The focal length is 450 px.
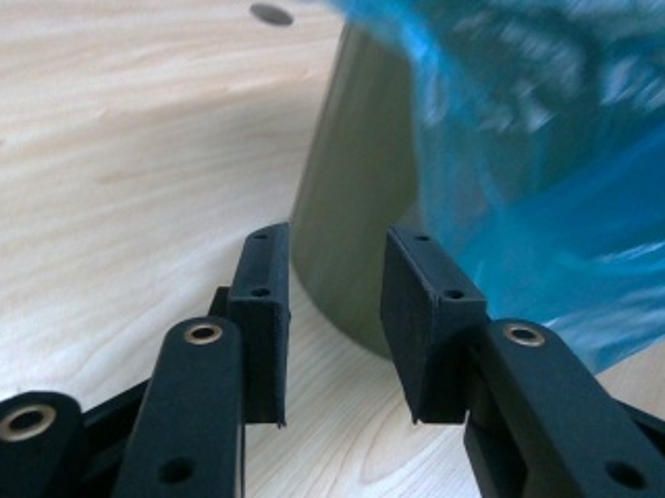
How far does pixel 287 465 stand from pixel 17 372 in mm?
127

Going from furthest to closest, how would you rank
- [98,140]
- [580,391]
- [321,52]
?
[321,52]
[98,140]
[580,391]

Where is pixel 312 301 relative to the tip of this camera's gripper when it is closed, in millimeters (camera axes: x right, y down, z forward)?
(-12, 23, 148)

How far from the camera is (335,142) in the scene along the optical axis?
8.09 inches

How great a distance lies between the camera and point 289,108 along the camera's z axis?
38.7 cm

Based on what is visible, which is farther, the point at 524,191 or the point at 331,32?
the point at 331,32

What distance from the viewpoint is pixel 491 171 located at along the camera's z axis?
0.15 meters

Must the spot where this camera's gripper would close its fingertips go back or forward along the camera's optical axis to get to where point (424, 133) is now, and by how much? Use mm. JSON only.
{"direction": "forward", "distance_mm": 40}

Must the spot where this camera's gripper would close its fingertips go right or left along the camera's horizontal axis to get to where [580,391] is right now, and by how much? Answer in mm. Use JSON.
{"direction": "right", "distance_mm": 32}

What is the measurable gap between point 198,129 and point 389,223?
0.20 meters

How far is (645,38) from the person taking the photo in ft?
0.33

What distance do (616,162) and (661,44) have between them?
4.3 centimetres

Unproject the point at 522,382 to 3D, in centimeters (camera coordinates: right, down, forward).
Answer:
(2.5, 1.8, 6.3)

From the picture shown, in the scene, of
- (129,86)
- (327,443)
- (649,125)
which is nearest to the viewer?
(649,125)

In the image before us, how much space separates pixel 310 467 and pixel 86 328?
0.412ft

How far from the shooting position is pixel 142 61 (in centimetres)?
35.8

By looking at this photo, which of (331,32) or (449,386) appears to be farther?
(331,32)

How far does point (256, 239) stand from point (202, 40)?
0.38 metres

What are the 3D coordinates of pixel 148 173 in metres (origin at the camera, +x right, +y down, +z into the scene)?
(-0.120, -0.050, 0.285)

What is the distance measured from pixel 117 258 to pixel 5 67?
18.7 cm

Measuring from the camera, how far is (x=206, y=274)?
253 millimetres

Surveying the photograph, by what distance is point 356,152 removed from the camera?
7.73 inches

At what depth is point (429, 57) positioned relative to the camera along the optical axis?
0.14m

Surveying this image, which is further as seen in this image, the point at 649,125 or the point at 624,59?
the point at 649,125

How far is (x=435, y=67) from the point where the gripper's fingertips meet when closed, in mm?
78

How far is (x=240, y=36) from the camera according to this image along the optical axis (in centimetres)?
44.0

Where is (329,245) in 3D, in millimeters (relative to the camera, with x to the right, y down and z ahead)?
(-2, -2, 230)
